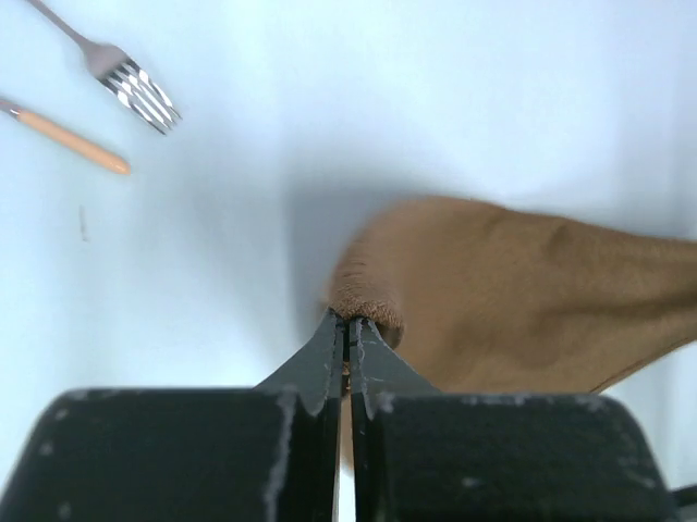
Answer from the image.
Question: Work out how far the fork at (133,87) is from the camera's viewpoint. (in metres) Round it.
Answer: Roughly 0.30 metres.

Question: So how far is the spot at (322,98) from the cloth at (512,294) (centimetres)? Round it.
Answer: 24 centimetres

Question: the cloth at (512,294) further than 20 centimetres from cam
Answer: Yep

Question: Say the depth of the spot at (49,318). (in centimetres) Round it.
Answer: I'd estimate 30 centimetres.

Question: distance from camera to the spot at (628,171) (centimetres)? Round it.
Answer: Approximately 44 centimetres.

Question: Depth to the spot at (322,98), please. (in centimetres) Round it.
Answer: Maybe 35 centimetres.

